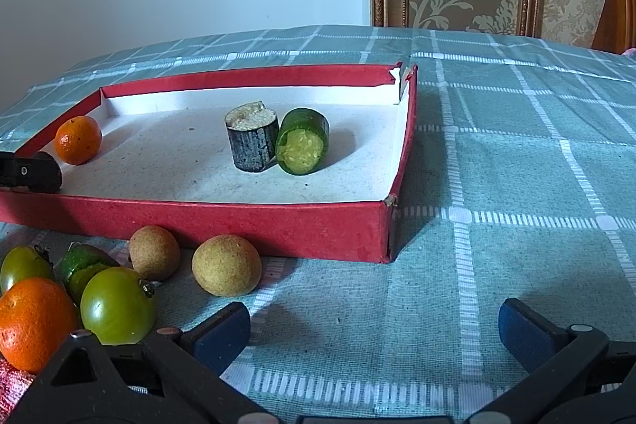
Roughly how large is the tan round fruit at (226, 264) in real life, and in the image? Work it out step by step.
Physical span ~ 2.6 cm
Edge pixels: (226, 234), (226, 297)
Span in pixels = 297 - 234 = 63 px
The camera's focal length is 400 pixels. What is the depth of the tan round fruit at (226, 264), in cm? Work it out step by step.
Distance = focal length * physical span / span in pixels = 400 * 2.6 / 63 = 16.5 cm
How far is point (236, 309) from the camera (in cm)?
12.0
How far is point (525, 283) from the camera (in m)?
0.17
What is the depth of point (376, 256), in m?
0.18
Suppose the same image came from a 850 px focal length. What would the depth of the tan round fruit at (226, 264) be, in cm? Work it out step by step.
Distance = focal length * physical span / span in pixels = 850 * 2.6 / 63 = 35.1 cm
